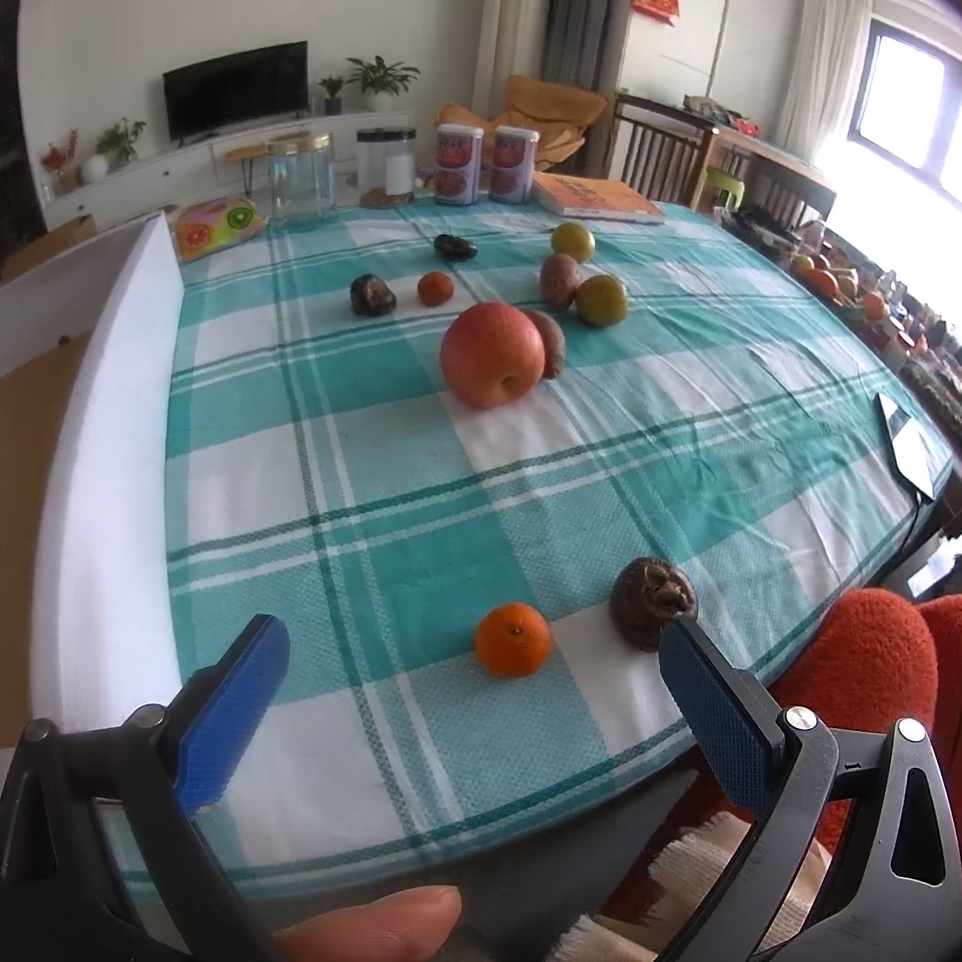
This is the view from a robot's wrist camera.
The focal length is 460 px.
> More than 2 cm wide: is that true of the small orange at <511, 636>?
Yes
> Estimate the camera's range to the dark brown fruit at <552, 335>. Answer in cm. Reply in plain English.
I'd say 31.3 cm.
